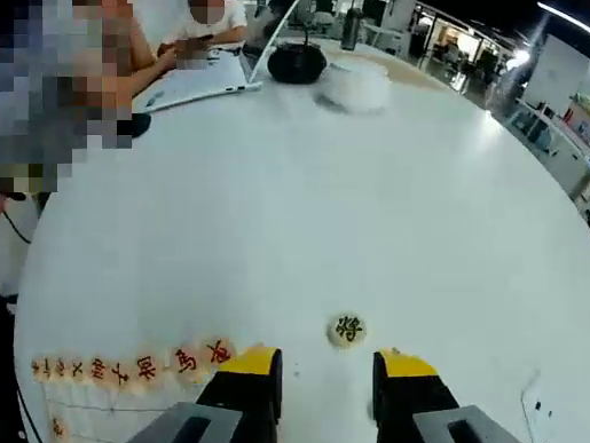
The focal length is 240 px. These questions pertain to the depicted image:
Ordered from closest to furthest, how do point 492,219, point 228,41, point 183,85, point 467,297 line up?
1. point 467,297
2. point 492,219
3. point 183,85
4. point 228,41

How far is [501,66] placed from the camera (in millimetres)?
2566

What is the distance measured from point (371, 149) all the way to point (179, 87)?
464mm

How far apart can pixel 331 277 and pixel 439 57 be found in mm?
5447

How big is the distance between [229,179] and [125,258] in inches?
5.64

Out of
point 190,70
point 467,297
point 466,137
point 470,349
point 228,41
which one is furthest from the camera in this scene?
point 228,41

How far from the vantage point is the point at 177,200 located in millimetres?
243

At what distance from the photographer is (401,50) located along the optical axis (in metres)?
3.835

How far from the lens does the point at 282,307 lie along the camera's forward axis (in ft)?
0.575

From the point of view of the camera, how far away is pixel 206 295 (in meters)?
0.178

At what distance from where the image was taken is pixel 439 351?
0.484ft

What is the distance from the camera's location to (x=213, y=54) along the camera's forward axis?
0.663 m

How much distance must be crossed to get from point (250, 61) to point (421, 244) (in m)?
0.518

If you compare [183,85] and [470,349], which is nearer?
[470,349]

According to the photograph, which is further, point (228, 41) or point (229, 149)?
point (228, 41)

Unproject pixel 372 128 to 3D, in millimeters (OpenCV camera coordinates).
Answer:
(123, -154, 361)

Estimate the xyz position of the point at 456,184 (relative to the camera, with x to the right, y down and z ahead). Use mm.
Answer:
(225, -57, 285)

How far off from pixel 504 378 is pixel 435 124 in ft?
1.538

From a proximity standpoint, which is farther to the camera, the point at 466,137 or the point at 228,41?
the point at 228,41

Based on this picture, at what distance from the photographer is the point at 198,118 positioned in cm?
36.9

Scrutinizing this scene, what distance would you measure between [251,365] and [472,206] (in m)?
0.317

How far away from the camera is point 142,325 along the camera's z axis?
0.157 meters

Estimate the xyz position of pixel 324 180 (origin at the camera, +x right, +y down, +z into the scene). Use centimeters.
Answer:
(3.3, -4.7, 26.9)
